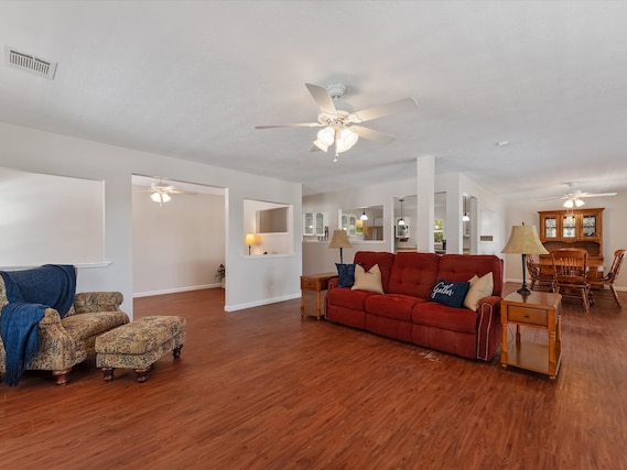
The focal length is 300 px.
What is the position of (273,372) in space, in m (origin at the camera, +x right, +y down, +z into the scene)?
(-0.38, 1.31, 2.84)

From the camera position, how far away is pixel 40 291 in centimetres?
299

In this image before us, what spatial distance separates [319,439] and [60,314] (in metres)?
2.94

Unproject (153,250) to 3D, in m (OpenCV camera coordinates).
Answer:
(-3.69, 0.35, 6.97)

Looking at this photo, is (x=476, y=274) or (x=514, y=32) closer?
(x=514, y=32)

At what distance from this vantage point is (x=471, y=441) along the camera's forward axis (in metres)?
1.85

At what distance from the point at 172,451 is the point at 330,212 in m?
6.48

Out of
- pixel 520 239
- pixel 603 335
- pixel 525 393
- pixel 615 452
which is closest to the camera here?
pixel 615 452

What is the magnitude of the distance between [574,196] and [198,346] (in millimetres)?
8074

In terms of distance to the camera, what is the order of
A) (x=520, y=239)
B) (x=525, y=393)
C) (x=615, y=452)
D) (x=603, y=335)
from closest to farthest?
(x=615, y=452) < (x=525, y=393) < (x=520, y=239) < (x=603, y=335)

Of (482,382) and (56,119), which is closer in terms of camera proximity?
(482,382)

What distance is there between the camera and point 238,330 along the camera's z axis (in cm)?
418

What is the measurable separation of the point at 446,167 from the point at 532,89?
105 inches

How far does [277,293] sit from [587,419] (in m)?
4.88

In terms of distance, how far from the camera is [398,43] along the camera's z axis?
192 cm

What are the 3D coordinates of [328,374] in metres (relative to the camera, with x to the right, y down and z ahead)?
(0.14, 1.30, 2.78)

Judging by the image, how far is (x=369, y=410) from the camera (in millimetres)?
2208

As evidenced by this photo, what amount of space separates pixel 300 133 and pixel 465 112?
70.3 inches

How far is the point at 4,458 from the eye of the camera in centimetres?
175

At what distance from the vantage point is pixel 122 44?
6.46 feet

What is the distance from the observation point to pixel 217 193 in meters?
7.73

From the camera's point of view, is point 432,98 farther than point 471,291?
No

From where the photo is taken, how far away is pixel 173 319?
3137 mm
